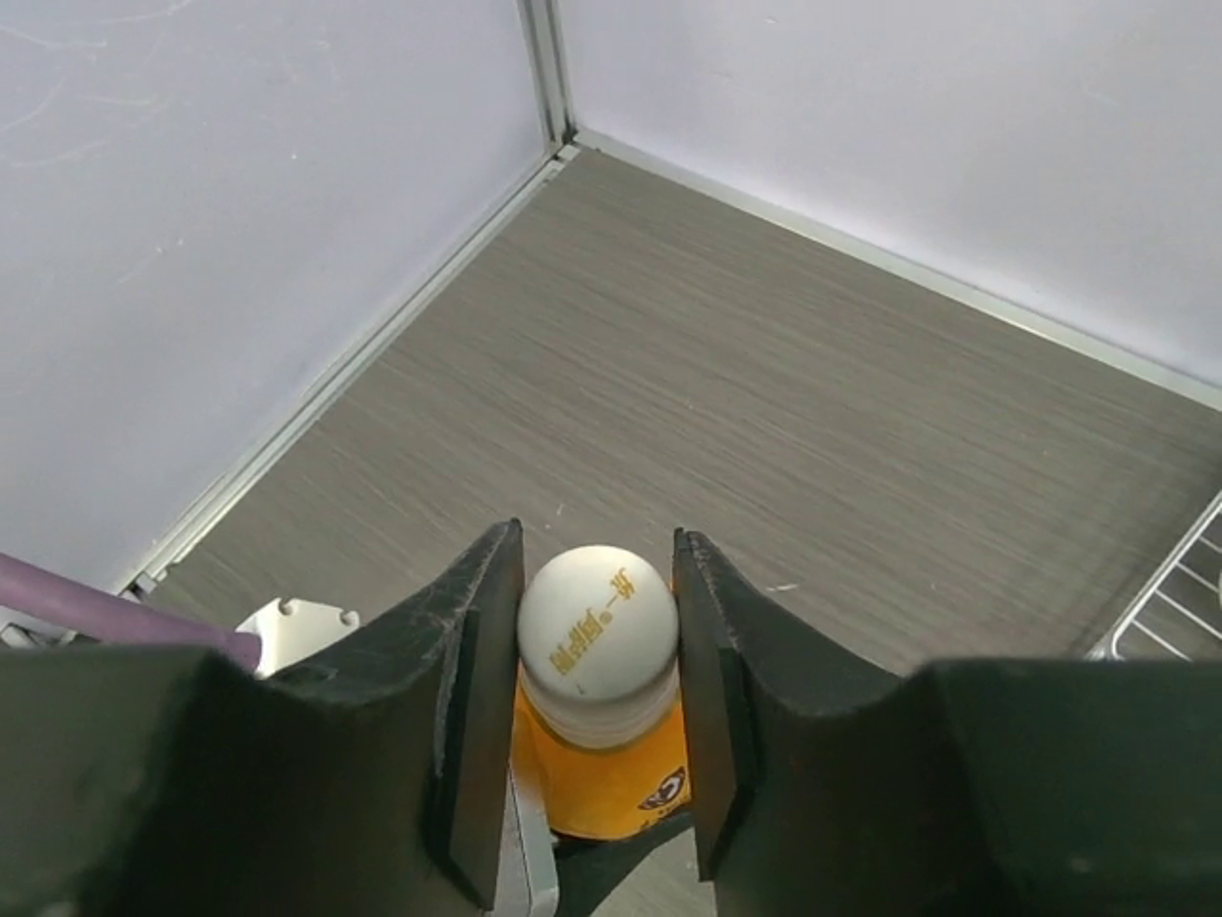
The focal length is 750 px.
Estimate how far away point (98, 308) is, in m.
0.54
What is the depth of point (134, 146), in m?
0.51
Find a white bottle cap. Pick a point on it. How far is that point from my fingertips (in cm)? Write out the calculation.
Where the fingertips would meet: at (599, 548), depth ≈ 14.9 cm
White bottle cap: at (596, 612), depth ≈ 13.0 cm
Forward = object depth - fingertip depth = 13.0 - 14.9 = -1.9 cm
Right of the fingertips ≈ 0.0 cm
Down from the fingertips ≈ 0.9 cm
Total distance = √(forward² + right² + down²) = √((-1.9)² + 0.0² + 0.9²) = 2.1 cm
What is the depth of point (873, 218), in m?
0.72
